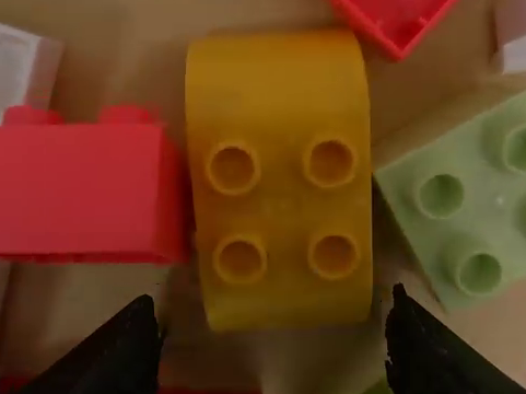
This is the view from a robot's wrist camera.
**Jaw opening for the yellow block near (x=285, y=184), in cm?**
3.1 centimetres.

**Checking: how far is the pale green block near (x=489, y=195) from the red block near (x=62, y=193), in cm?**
7.2 centimetres.

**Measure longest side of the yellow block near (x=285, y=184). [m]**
0.057 metres.

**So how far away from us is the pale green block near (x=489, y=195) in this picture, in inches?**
3.0 inches.

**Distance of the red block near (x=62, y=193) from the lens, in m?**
0.066 metres.

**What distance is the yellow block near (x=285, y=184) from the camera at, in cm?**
7.4 centimetres.

